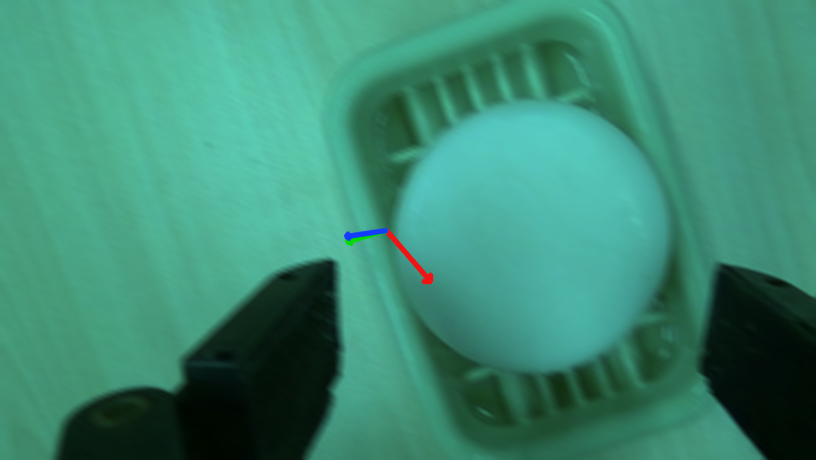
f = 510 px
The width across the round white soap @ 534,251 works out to 62 millimeters.
